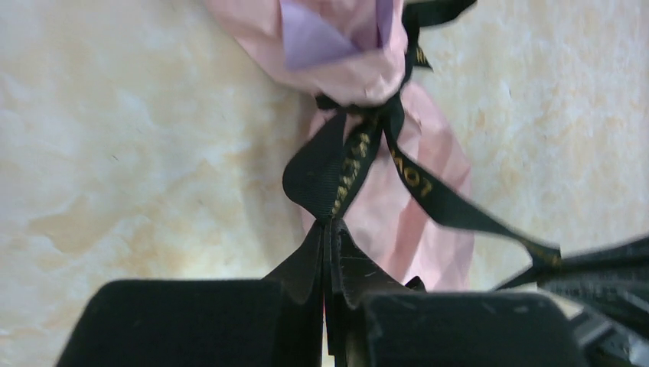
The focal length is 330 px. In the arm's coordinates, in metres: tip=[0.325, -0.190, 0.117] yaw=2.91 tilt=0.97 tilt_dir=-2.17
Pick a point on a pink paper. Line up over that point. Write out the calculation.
Pink paper: at (352, 70)
Spot straight below the gripper: (264, 211)
Offset right in the picture ≈ 0.018 m
Offset up in the picture ≈ 0.077 m
Picture right, in the arm's axes = (cos(yaw), sin(yaw)) = (cos(2.91), sin(2.91)) = (-0.973, 0.230)
Picture up, in the arm's axes = (-sin(yaw), cos(yaw)) = (-0.230, -0.973)
Move = offset right × picture right + offset up × picture up = 0.018 × (-0.973, 0.230) + 0.077 × (-0.230, -0.973) = (-0.035, -0.071) m
New position = tip + move = (0.325, -0.190) + (-0.035, -0.071) = (0.290, -0.261) m
Distance to move = √((-0.035)² + (-0.071)²) = 0.079 m
Already lined up (within 0.02 m)? 0.079 ≥ 0.02, so no
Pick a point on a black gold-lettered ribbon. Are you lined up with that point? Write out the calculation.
Black gold-lettered ribbon: at (600, 278)
Spot straight below the gripper: (264, 211)
Offset right in the picture ≈ 0.147 m
Offset up in the picture ≈ -0.032 m
Picture right, in the arm's axes = (cos(yaw), sin(yaw)) = (cos(2.91), sin(2.91)) = (-0.973, 0.230)
Picture up, in the arm's axes = (-sin(yaw), cos(yaw)) = (-0.230, -0.973)
Move = offset right × picture right + offset up × picture up = 0.147 × (-0.973, 0.230) + (-0.032) × (-0.230, -0.973) = (-0.136, 0.065) m
New position = tip + move = (0.325, -0.190) + (-0.136, 0.065) = (0.189, -0.125) m
Distance to move = √((-0.136)² + 0.065²) = 0.151 m
Lined up (within 0.02 m)? 0.151 ≥ 0.02, so no
